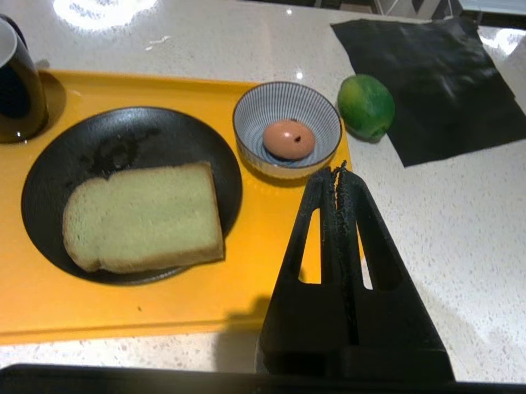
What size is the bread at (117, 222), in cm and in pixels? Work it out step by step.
Real size ≈ 13.5 cm
Endpoints: (62, 229), (217, 210)
Size in pixels = √((217 − 62)² + (229 − 210)²) = 156 px
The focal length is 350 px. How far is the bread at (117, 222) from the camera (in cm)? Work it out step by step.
Distance = focal length × real size ÷ size in pixels = 350 × 13.5 ÷ 156 = 30.3 cm
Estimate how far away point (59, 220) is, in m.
0.325
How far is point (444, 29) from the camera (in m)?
0.615
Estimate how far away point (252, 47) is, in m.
0.507
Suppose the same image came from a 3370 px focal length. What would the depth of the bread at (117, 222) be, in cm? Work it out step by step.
Distance = focal length × real size ÷ size in pixels = 3370 × 13.5 ÷ 156 = 291.6 cm
